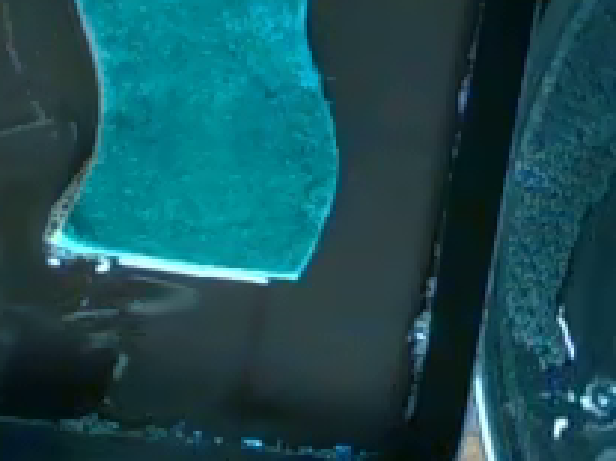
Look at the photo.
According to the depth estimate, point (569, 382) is 12 inches from the camera.
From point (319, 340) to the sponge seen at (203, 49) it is 4 inches.
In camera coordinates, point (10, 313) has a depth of 11 inches.
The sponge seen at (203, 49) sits 10 inches from the camera.
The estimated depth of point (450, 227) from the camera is 12 inches.
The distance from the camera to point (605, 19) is 12 inches.
